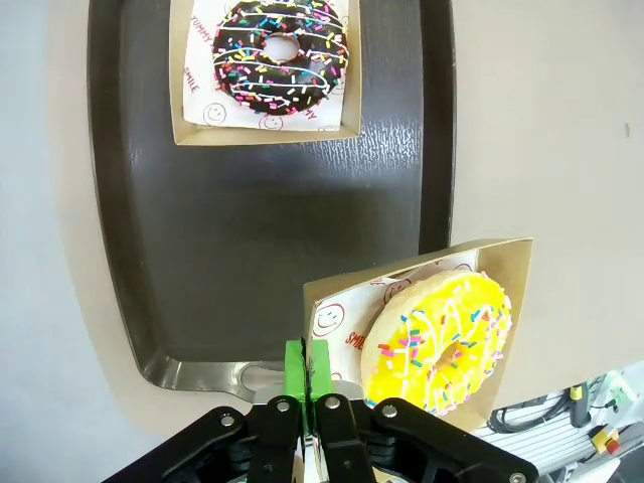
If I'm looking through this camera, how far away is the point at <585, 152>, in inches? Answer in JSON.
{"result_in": 12.2}
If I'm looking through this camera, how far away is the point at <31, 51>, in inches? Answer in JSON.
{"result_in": 9.2}
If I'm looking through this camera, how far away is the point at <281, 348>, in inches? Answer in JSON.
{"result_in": 13.7}
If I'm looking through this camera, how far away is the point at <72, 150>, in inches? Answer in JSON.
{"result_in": 10.7}
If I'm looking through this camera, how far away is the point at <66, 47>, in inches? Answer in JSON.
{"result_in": 9.4}
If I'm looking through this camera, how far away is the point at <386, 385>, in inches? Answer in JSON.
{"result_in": 6.2}
